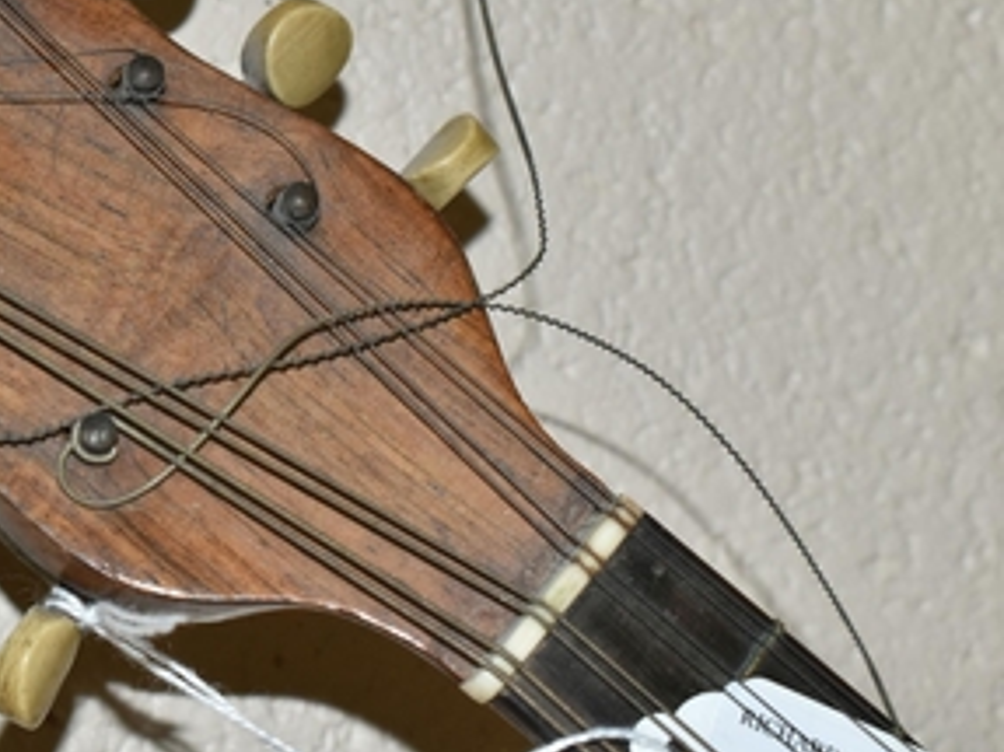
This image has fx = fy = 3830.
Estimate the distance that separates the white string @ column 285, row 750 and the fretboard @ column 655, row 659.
5.0 centimetres
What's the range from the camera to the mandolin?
46.9 centimetres
